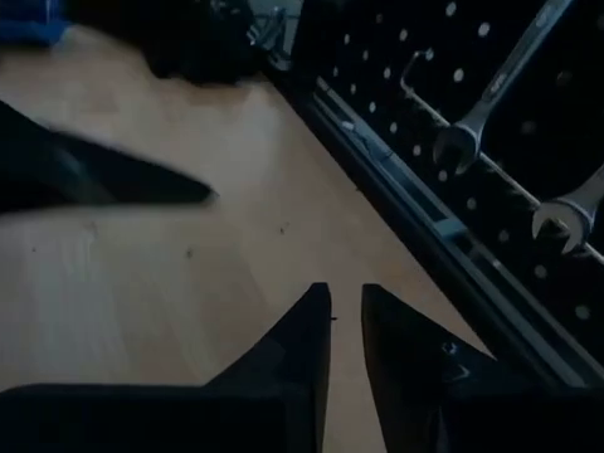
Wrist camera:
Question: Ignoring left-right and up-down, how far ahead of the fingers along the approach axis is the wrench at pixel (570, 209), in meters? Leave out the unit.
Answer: 0.104

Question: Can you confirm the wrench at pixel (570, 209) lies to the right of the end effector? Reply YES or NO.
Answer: YES.

